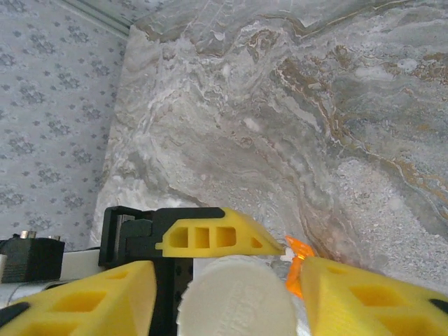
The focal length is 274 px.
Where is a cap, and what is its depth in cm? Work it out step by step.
Pixel: (234, 297)
Endpoints: (183, 296), (291, 296)
Span in the image = 291 - 183 = 108 px
Real span ~ 3.8 cm
Distance = focal length * real span / span in the image = 274 * 3.8 / 108 = 9.6 cm
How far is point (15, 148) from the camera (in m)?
0.589
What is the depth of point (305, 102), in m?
0.332
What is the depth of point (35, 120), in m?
0.611
